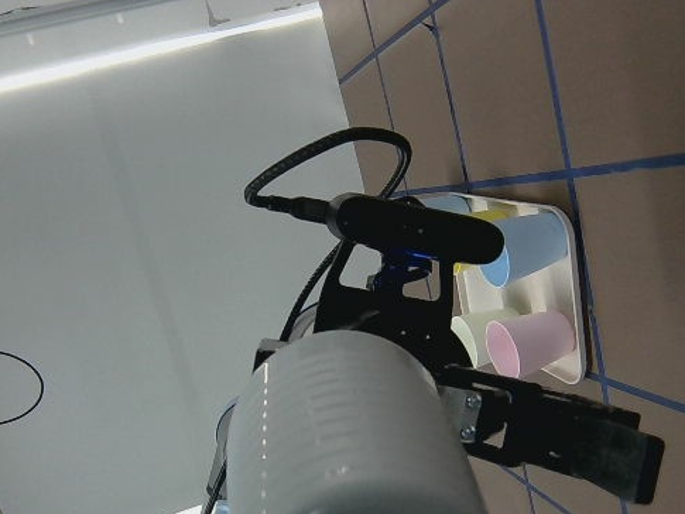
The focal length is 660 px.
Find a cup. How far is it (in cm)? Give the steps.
Pixel: (526, 343)
Opposite edges: (489, 352), (575, 336)
Size in pixels = sqrt((575 - 489)^2 + (352 - 336)^2) = 87 px
Actual size: about 10.3 cm
Depth = focal length * actual size / size in pixels = 660 * 10.3 / 87 = 78.1 cm
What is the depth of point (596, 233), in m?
0.687
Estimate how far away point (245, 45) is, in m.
1.568
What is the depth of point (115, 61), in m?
1.513
